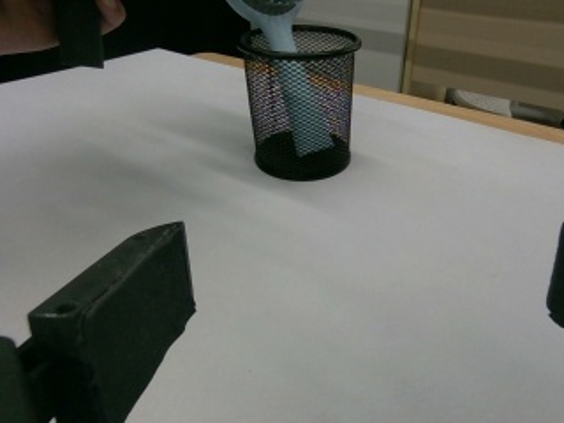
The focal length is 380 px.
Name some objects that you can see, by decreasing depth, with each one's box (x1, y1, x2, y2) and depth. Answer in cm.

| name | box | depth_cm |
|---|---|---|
| light blue plastic utensil | [227, 0, 335, 157] | 28.7 |
| black mesh pen holder | [240, 25, 361, 180] | 26.8 |

